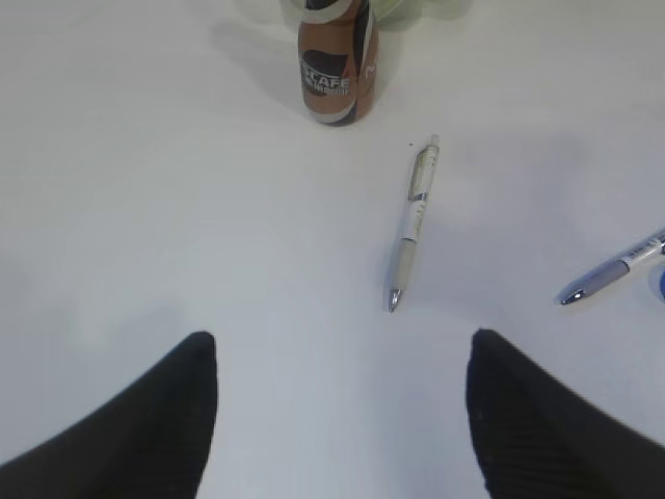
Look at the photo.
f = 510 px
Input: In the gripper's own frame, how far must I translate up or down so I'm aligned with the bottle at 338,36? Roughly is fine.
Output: You'd move 0.07 m up.
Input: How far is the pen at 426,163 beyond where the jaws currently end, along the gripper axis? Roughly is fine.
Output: 0.29 m in the pointing direction.
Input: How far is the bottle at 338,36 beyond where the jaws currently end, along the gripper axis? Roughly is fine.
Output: 0.25 m in the pointing direction.
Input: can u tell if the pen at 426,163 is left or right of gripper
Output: Pretty sure it's right.
